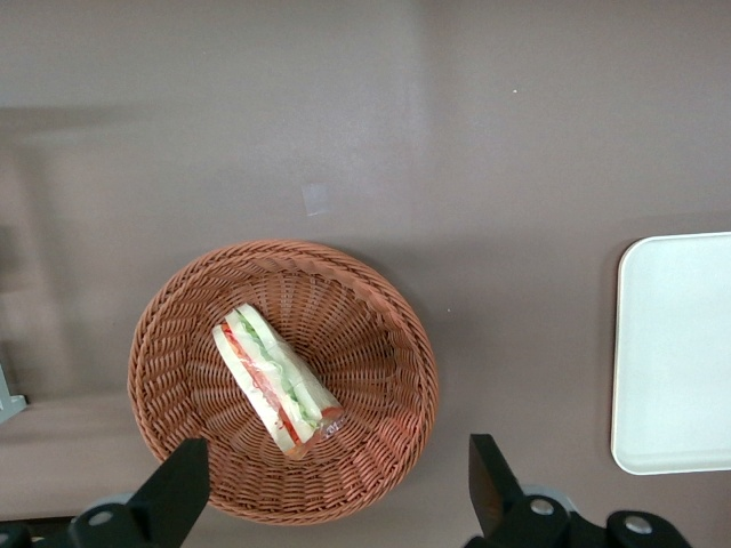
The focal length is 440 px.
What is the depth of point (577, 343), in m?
0.466
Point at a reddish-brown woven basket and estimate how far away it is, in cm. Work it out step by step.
Pixel: (378, 331)
Edge pixels: (168, 282), (402, 480)
Apparent span = sqrt((402 - 168)**2 + (480 - 282)**2) = 307 px
Physical span ~ 29.3 cm
Distance from the camera = focal length * physical span / apparent span = 440 * 29.3 / 307 = 42.0 cm
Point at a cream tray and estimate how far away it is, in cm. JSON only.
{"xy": [673, 354], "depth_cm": 46.2}
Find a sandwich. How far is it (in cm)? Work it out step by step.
Pixel: (275, 383)
Edge pixels: (225, 316), (319, 438)
Apparent span = sqrt((319 - 225)**2 + (438 - 316)**2) = 154 px
Physical span ~ 14.3 cm
Distance from the camera = focal length * physical span / apparent span = 440 * 14.3 / 154 = 40.9 cm
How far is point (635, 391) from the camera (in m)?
0.470
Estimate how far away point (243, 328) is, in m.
0.409
